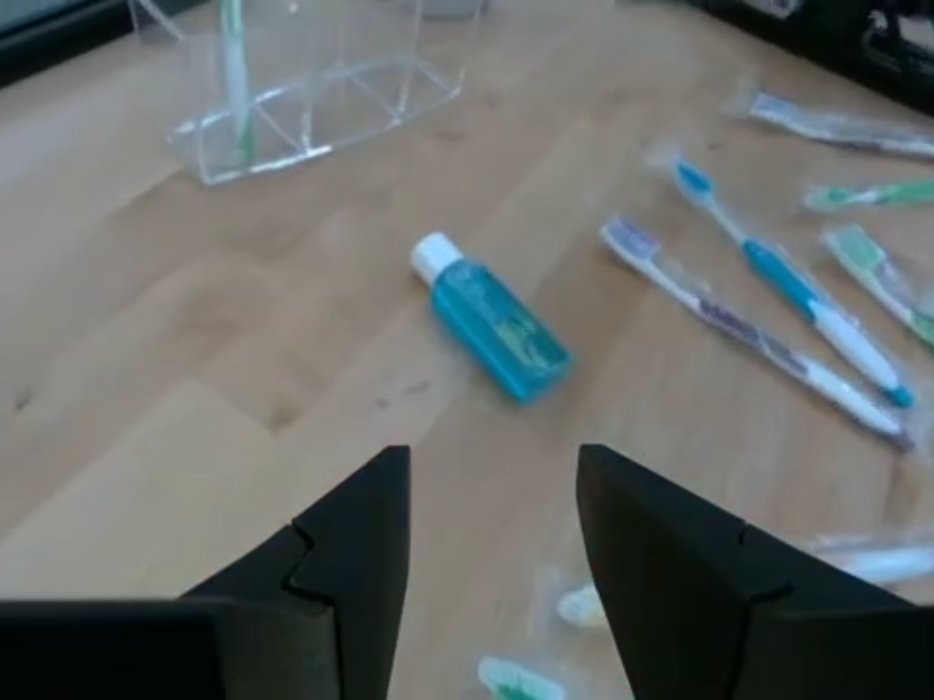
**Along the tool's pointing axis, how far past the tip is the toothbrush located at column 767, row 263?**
9.9 inches

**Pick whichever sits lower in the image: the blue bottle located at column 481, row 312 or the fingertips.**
the fingertips

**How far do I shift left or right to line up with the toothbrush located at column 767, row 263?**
right 6.9 inches

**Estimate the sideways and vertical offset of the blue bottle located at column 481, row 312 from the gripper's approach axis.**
right 0.4 inches and down 0.8 inches

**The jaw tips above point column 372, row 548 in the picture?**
yes

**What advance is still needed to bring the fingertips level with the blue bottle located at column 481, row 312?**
6.8 inches

